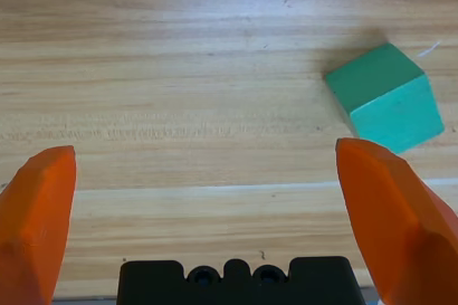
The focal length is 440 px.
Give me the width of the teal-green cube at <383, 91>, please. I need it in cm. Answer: 4.1 centimeters
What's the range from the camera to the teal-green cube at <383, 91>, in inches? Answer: 8.5 inches
